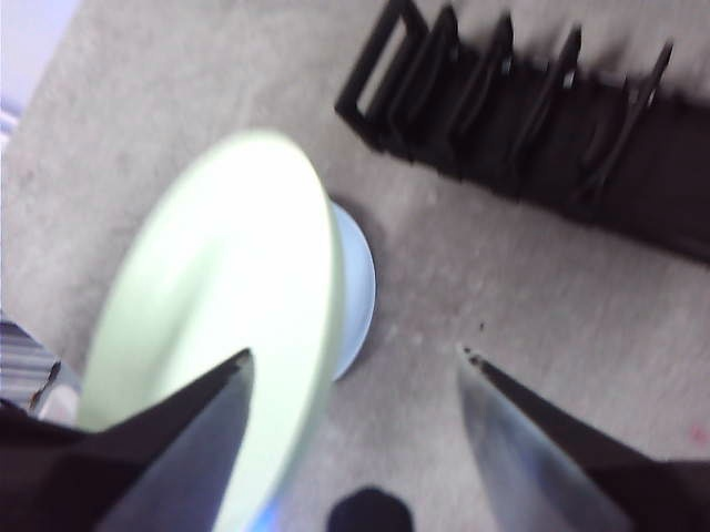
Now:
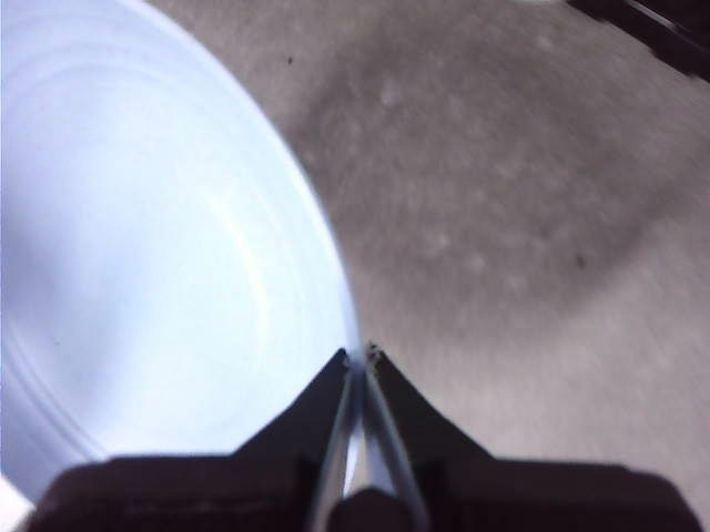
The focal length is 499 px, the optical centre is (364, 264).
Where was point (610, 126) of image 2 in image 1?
[480, 240]
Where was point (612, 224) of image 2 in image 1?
[495, 297]
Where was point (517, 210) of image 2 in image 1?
[436, 299]
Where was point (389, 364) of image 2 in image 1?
on the gripper
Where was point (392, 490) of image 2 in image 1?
on the gripper
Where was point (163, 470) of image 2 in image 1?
on the gripper
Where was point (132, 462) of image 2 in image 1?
on the gripper
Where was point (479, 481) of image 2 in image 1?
on the gripper
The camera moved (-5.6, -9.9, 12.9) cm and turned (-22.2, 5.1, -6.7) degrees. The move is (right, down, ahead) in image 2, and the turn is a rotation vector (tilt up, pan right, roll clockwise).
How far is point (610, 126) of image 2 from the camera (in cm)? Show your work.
Same point in image 1: (480, 240)
Lens distortion: small
Corrected for the turn = (480, 240) rotated by (22.2, -5.1, 6.7) degrees = (456, 47)
Shift in x = 456 − 610 = -154 px
Pixels from centre = 456 − 364 = 92 px
Depth = (focal length × move right − pixels from centre × move ahead) / shift = (499 × (-5.6) − 92 × 12.9) / (-154) = (-2794.4 − 1186.8) / (-154) = -3981.2 / (-154) = 25.9 cm
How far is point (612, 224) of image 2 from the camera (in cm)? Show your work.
Same point in image 1: (495, 297)
Lens distortion: small
Corrected for the turn = (495, 297) rotated by (22.2, -5.1, 6.7) degrees = (460, 113)
Shift in x = 460 − 612 = -152 px
Pixels from centre = 460 − 364 = 96 px
Depth = (focal length × move right − pixels from centre × move ahead) / shift = (499 × (-5.6) − 96 × 12.9) / (-152) = (-2794.4 − 1238.4) / (-152) = -4032.8 / (-152) = 26.5 cm
